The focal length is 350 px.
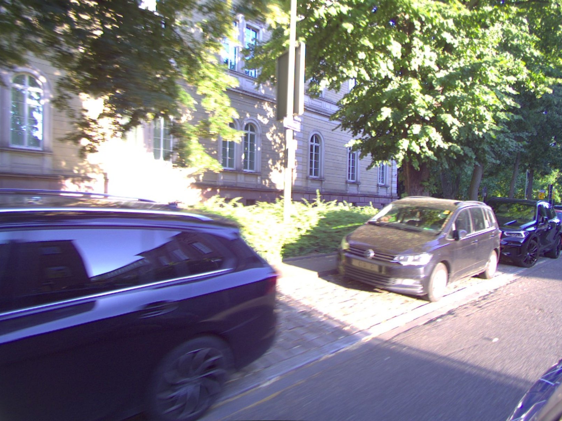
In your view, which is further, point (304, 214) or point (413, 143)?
point (413, 143)

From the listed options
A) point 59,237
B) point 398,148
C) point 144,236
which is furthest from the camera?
point 398,148

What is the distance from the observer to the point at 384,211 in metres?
7.25

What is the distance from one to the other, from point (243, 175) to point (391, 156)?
12212 mm

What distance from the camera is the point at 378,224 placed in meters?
6.61

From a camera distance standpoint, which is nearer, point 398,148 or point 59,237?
point 59,237

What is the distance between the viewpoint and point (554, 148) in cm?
2343

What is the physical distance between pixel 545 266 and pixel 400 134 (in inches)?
231

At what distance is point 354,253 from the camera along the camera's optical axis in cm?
606

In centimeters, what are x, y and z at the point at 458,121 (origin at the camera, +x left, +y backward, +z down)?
(-567, -1131, -275)

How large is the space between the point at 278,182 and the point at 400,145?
48.4 ft

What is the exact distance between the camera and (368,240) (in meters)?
5.99

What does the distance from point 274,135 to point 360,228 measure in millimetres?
19274

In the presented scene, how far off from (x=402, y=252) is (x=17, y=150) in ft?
53.2

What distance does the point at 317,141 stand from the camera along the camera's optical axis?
2845 cm

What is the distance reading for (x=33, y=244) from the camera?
1.83m

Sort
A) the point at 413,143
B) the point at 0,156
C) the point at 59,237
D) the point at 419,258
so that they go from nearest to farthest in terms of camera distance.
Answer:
the point at 59,237
the point at 419,258
the point at 413,143
the point at 0,156

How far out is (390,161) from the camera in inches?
524

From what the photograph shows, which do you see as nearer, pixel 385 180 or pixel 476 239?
pixel 476 239

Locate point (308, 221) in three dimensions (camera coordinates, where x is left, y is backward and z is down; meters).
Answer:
(-0.64, -8.19, 0.24)

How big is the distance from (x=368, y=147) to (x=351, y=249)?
26.7ft

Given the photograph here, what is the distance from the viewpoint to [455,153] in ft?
39.5

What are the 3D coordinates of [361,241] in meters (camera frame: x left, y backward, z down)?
(-1.41, -6.14, 0.52)
